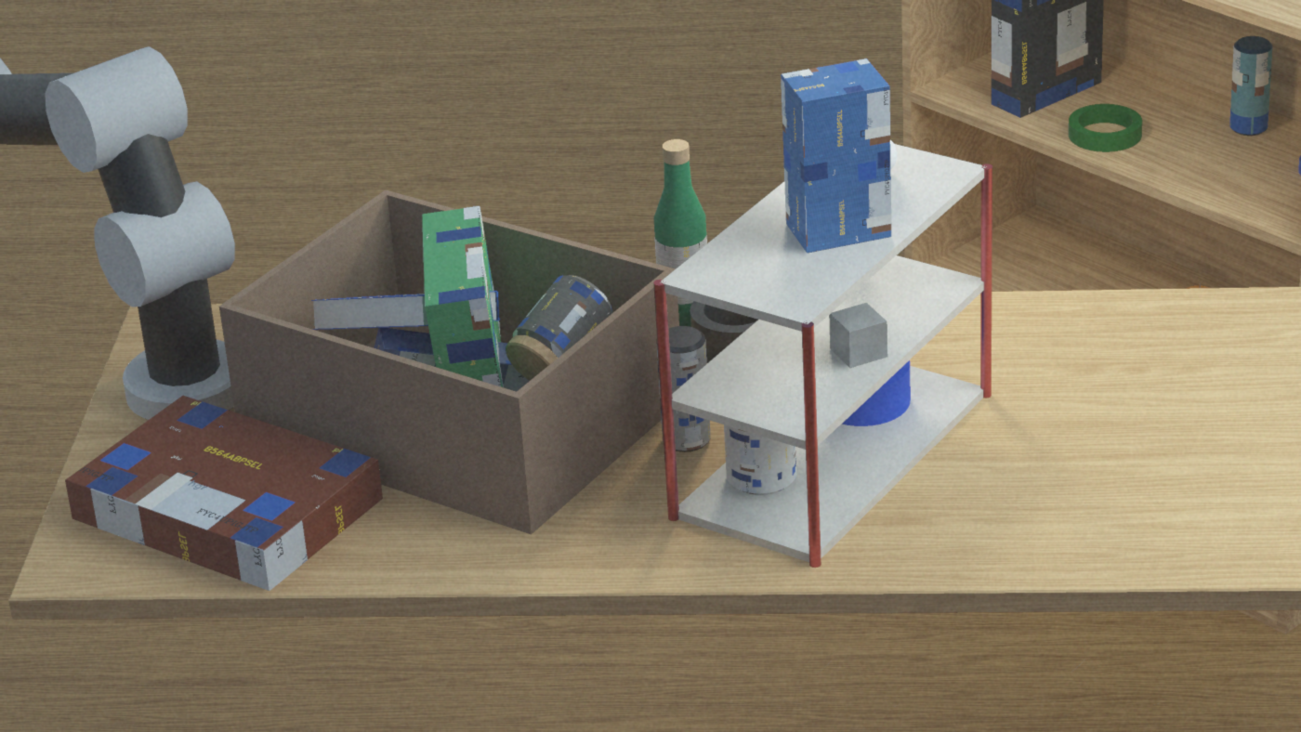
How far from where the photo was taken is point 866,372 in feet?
10.257

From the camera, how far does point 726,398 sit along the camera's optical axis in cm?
309.9

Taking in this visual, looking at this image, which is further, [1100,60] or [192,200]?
[1100,60]

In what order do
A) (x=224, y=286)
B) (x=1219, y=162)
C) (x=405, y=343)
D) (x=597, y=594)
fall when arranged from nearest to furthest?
(x=597, y=594)
(x=405, y=343)
(x=1219, y=162)
(x=224, y=286)

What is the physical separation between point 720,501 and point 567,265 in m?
0.356

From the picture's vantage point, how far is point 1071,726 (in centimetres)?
413.6

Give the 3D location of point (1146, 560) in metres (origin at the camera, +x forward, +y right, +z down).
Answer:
(3.071, 0.506, 0.199)

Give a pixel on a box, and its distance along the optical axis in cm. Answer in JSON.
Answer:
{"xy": [225, 491], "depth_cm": 317.8}

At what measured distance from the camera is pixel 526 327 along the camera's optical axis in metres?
3.251

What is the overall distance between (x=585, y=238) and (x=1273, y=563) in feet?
8.172

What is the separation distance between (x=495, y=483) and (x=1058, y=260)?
64.93 inches

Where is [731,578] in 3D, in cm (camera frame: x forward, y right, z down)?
(308.4, 8.3, 21.8)

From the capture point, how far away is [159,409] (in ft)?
11.102

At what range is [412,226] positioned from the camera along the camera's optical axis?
136.90 inches

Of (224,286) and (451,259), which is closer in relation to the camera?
(451,259)

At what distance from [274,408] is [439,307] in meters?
0.247

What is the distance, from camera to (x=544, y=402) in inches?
123.07

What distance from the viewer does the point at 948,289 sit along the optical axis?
3.263 m
